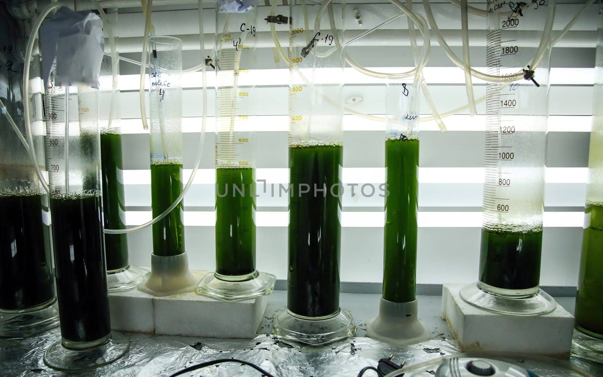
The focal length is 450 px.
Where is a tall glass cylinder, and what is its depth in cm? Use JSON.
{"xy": [78, 228], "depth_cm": 58.5}
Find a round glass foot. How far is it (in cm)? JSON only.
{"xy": [509, 303], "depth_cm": 61.0}
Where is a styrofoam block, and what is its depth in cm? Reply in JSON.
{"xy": [186, 314], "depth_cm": 66.2}
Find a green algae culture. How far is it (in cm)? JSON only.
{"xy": [315, 230], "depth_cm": 63.1}
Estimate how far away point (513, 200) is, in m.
0.607
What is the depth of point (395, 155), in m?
0.632
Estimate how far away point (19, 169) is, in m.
0.688
